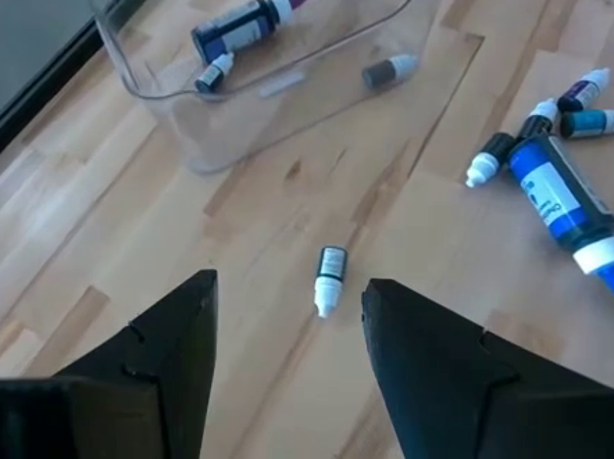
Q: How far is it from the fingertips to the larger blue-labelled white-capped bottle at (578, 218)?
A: 0.255m
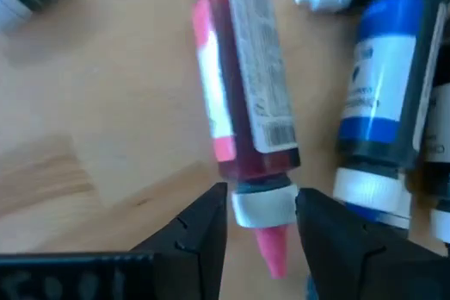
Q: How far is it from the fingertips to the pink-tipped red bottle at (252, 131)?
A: 0.026m
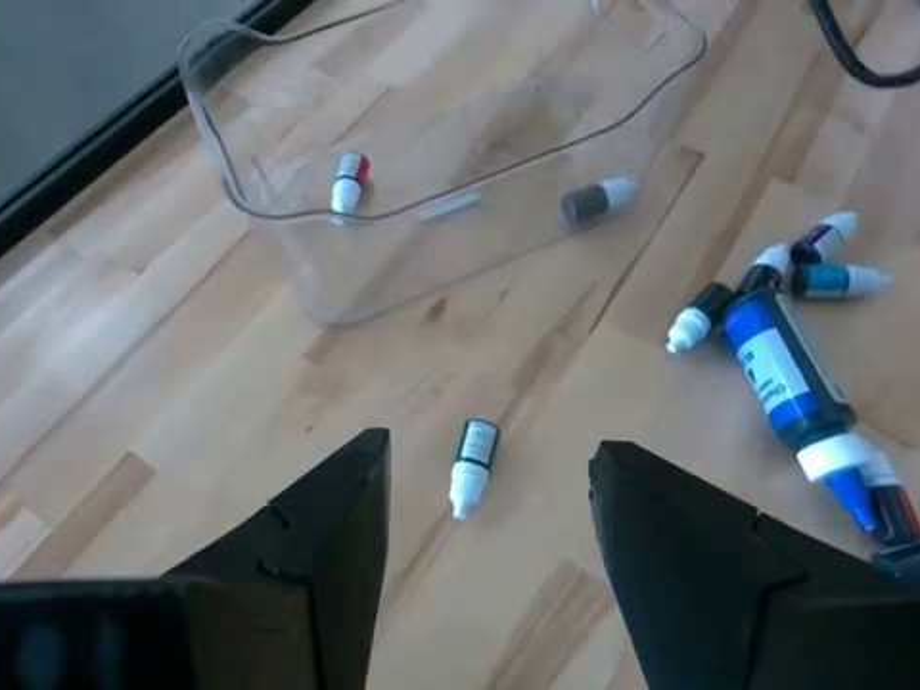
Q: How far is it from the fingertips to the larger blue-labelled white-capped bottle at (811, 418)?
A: 0.240m
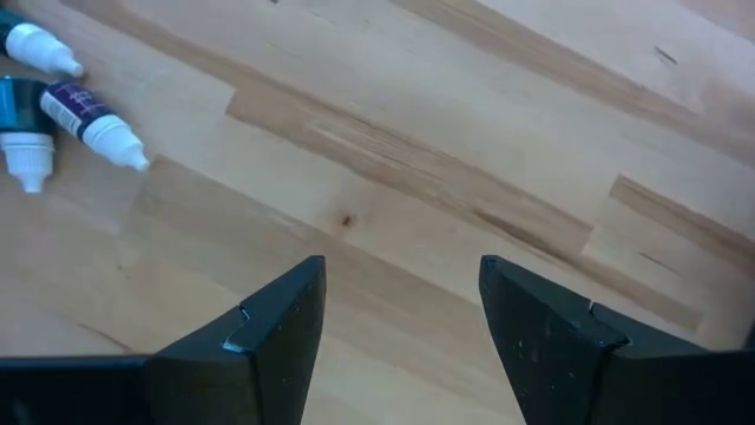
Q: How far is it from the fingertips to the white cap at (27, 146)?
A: 0.174m
